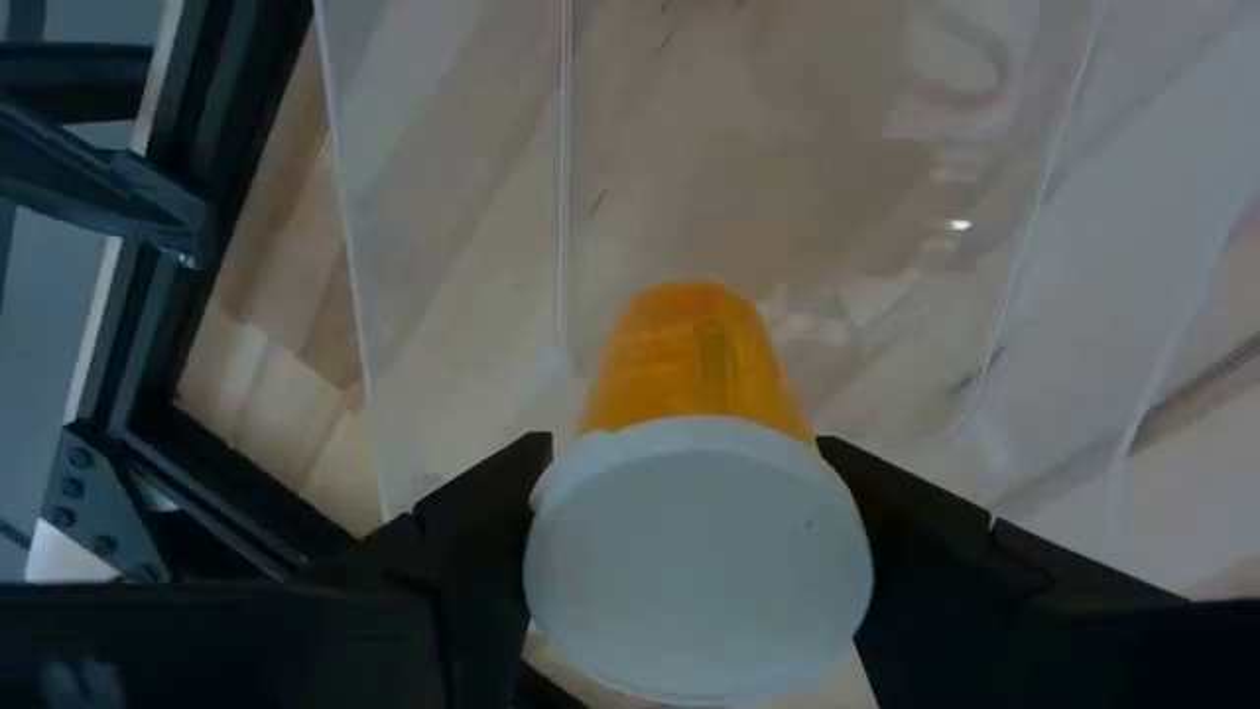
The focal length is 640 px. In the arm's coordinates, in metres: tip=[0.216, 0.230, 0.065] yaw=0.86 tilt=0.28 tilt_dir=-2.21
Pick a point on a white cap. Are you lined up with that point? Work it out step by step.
White cap: pixel (701, 578)
Spot straight below the gripper: (693, 470)
Offset right in the image ≈ 0.008 m
Offset up in the image ≈ 0.007 m (measured parallel to the ground, though from here the point appears below the landing spot)
Image right, in the arm's axes = (cos(yaw), sin(yaw)) = (cos(0.86), sin(0.86)) = (0.652, 0.758)
Image up, in the arm's axes = (-sin(yaw), cos(yaw)) = (-0.758, 0.652)
Move = offset right × image right + offset up × image up = 0.008 × (0.652, 0.758) + 0.007 × (-0.758, 0.652) = (0.000, 0.011) m
New position = tip + move = (0.216, 0.230) + (0.000, 0.011) = (0.216, 0.241) m
Distance to move = √(0.000² + 0.011²) = 0.011 m
Lined up (within 0.02 m)? 0.011 < 0.02, so yes
